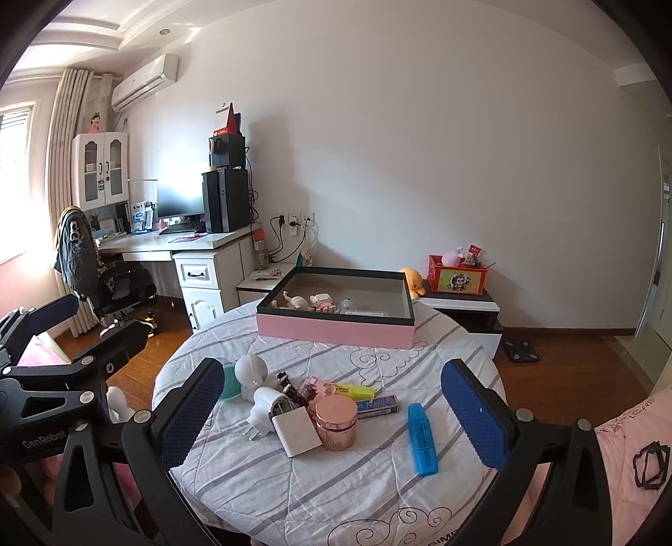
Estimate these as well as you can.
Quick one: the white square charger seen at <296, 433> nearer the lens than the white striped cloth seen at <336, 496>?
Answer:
nope
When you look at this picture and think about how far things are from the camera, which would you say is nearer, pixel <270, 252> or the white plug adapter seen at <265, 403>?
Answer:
That would be the white plug adapter seen at <265, 403>.
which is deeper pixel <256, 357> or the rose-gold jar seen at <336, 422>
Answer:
pixel <256, 357>
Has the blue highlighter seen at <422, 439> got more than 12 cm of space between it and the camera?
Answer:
yep
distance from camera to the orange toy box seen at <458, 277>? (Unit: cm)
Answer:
I'd estimate 135.5 cm.
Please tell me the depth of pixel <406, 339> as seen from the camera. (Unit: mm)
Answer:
Looks like 427 mm.
